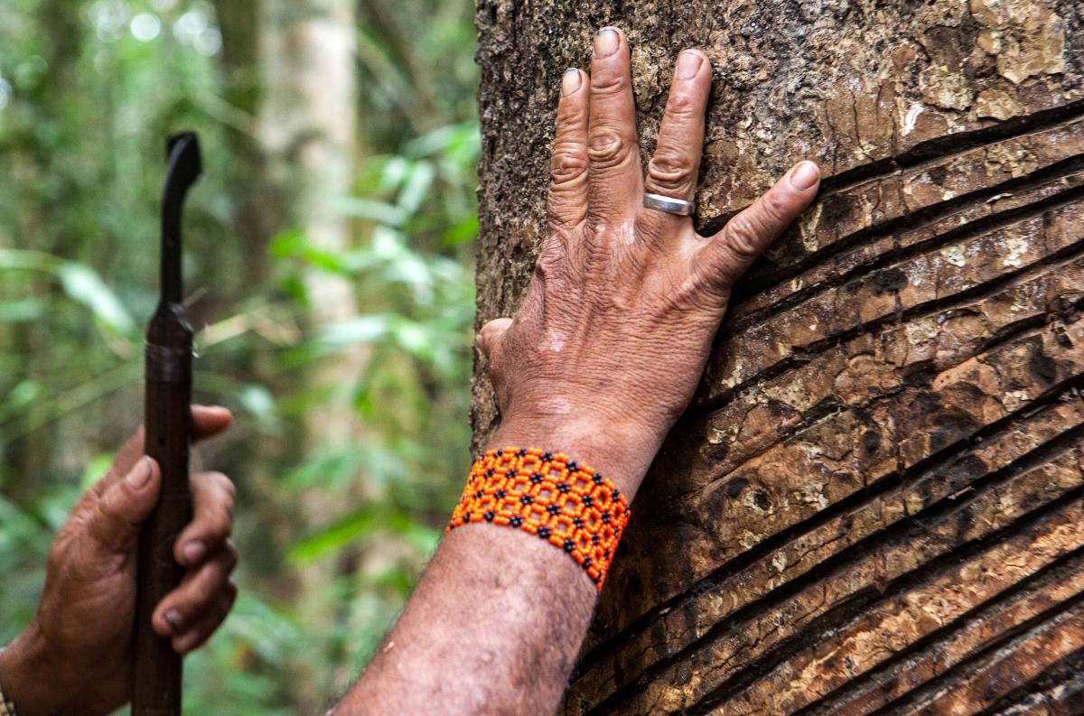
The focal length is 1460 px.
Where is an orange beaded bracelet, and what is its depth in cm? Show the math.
Location: (546, 504)
Edges: (471, 476), (622, 530)
Apparent span = √((622 - 471)² + (530 - 476)²) = 160 px
Physical span ≈ 7.1 cm
Depth = focal length × physical span / apparent span = 1460 × 7.1 / 160 = 64.8 cm
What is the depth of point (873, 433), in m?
0.639
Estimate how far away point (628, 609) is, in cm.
69.1
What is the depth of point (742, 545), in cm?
65.9
